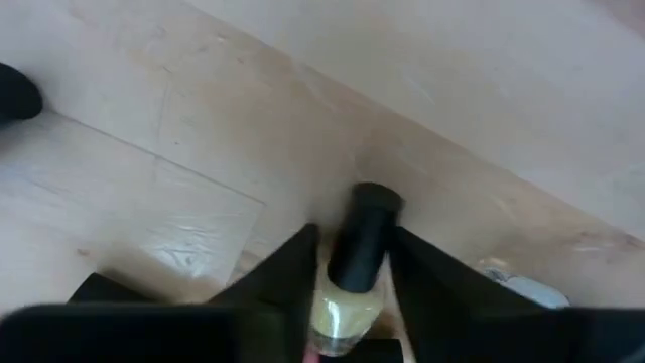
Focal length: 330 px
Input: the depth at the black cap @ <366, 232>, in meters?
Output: The camera is 0.097 m from the black cap @ <366, 232>.
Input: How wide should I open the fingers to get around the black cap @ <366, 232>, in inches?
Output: Around 0.6 in, I'd say.
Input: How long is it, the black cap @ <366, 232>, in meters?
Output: I'd put the black cap @ <366, 232> at 0.034 m.
